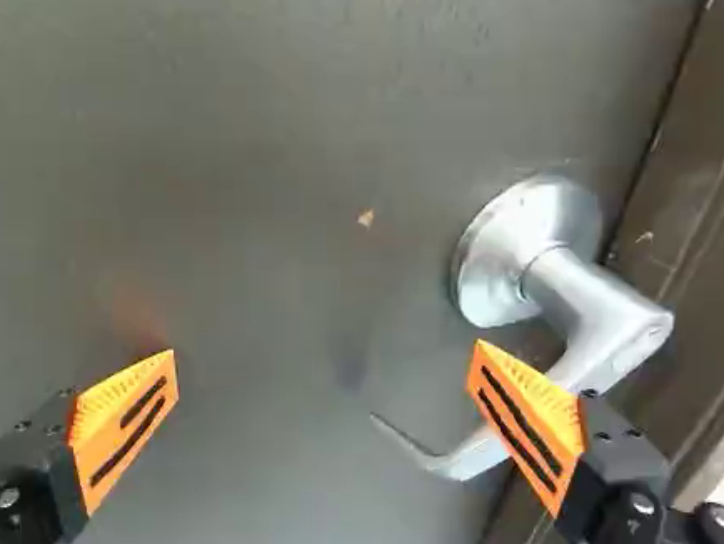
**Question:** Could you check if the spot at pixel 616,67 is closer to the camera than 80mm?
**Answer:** No

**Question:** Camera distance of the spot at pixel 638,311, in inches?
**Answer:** The distance between the lens and the spot at pixel 638,311 is 7.1in.

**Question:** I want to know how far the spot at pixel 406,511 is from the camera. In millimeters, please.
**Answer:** The spot at pixel 406,511 has a depth from the camera of 314mm.

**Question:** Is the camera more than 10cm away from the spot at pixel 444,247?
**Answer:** Yes

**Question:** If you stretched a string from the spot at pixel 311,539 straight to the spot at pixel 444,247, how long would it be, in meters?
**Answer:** The distance of the spot at pixel 311,539 from the spot at pixel 444,247 is about 0.233m.

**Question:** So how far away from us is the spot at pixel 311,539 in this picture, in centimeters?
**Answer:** From the lens, the spot at pixel 311,539 is about 28.3cm away.

